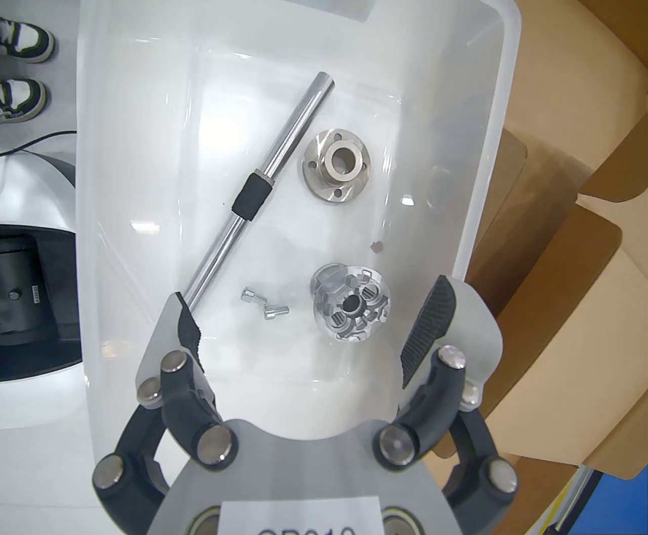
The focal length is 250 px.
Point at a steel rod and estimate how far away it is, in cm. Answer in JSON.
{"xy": [284, 136], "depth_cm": 19.4}
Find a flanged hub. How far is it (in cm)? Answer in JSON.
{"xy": [336, 165], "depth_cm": 19.5}
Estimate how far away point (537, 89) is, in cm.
22.7
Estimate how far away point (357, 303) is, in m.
0.174
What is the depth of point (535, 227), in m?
0.199
